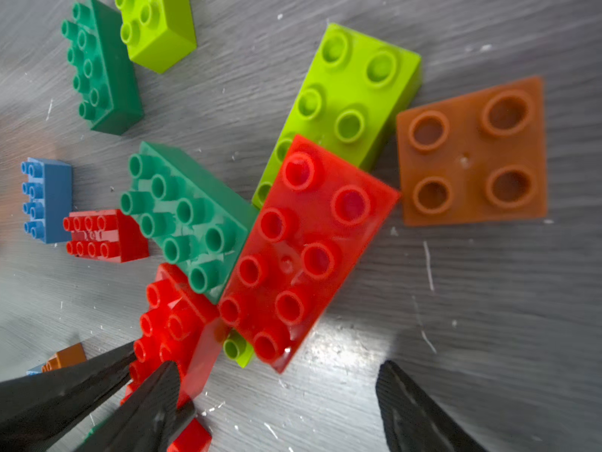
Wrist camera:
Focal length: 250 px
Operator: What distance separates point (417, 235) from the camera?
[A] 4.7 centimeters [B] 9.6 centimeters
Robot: [B] 9.6 centimeters
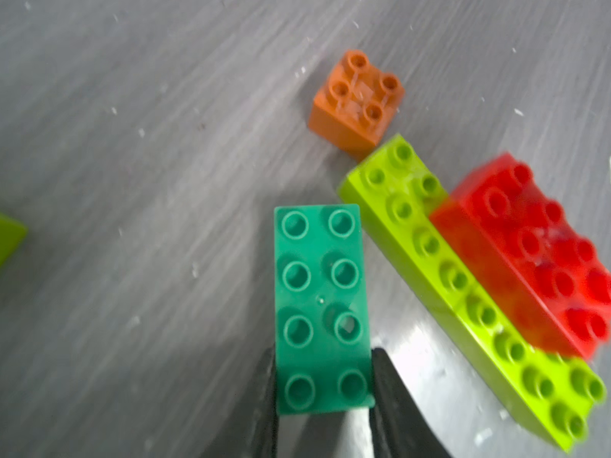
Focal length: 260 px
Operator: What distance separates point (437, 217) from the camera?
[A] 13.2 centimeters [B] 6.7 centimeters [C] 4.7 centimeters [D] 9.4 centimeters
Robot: [D] 9.4 centimeters
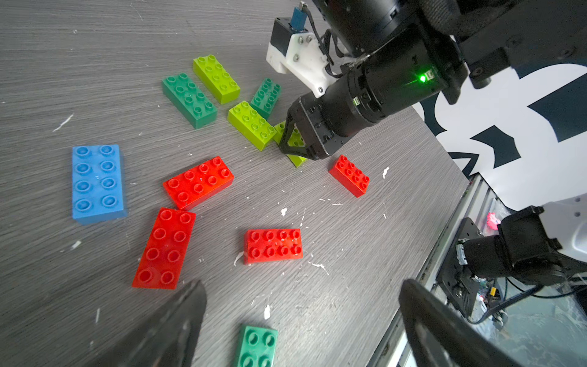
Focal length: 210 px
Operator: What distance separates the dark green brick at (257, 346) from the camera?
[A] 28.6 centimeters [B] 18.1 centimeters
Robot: [B] 18.1 centimeters
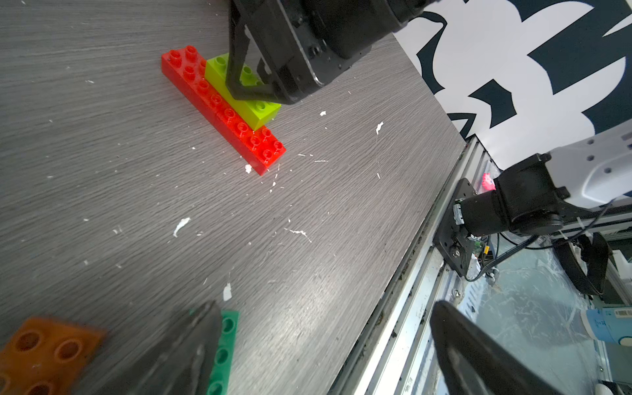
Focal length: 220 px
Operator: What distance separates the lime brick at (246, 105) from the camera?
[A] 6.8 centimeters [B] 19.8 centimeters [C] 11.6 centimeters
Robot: [B] 19.8 centimeters
